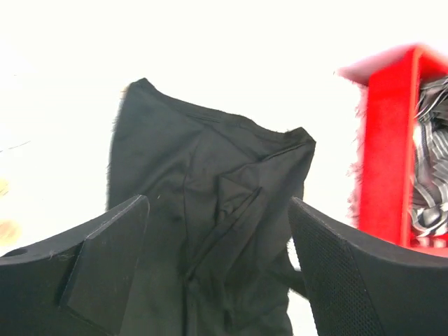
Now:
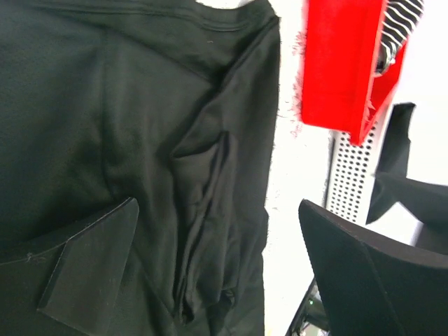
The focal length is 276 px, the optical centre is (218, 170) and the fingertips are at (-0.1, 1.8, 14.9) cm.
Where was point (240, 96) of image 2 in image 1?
[277, 177]
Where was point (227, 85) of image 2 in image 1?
[266, 161]
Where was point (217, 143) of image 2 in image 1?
[252, 191]
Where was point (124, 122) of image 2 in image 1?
[201, 162]
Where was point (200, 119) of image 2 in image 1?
[242, 169]
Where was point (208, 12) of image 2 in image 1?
[264, 131]
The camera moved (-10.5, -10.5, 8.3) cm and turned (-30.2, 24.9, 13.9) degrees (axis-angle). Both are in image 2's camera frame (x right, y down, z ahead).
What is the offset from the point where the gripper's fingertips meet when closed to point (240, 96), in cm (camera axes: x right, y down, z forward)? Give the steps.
In image 1: (277, 177)
Lens distortion: small
Without the rotation = (277, 177) rotated by (30.2, -24.9, -13.9) degrees = (132, 16)
Shift in x = 132 - 240 = -108 px
Pixels from centre = 132 - 218 = -86 px
Depth = (focal length * move right - pixels from centre * move ahead) / shift = (276 * (-10.5) - (-86) * 8.3) / (-108) = (-2898 - (-713.8)) / (-108) = -2184.2 / (-108) = 20.2 cm
Right of the camera = (x - centre x) * depth / focal length = (240 - 218) * 20.2 / 276 = 1.6 cm
Down from the camera = (y - centre y) * depth / focal length = (96 - 170) * 20.2 / 276 = -5.4 cm
Offset = (right, down, depth) - fingertips = (1.6, -5.4, 20.2) - (-0.1, 1.8, 14.9) = (1.7, -7.2, 5.3) cm
Would the fingertips close on that exact spot? no
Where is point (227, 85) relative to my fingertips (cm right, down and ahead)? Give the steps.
In image 1: (266, 161)
Lens distortion: small
Without the rotation = (266, 161) rotated by (30.2, -24.9, -13.9) degrees = (114, -4)
Shift in x = 114 - 227 = -113 px
Pixels from centre = 114 - 218 = -104 px
Depth = (focal length * move right - pixels from centre * move ahead) / shift = (276 * (-10.5) - (-104) * 8.3) / (-113) = (-2898 - (-863.2)) / (-113) = -2034.8 / (-113) = 18.0 cm
Right of the camera = (x - centre x) * depth / focal length = (227 - 218) * 18.0 / 276 = 0.6 cm
Down from the camera = (y - centre y) * depth / focal length = (85 - 170) * 18.0 / 276 = -5.5 cm
Offset = (right, down, depth) - fingertips = (0.6, -5.5, 18.0) - (-0.1, 1.8, 14.9) = (0.7, -7.3, 3.1) cm
Would the fingertips close on that exact spot? no
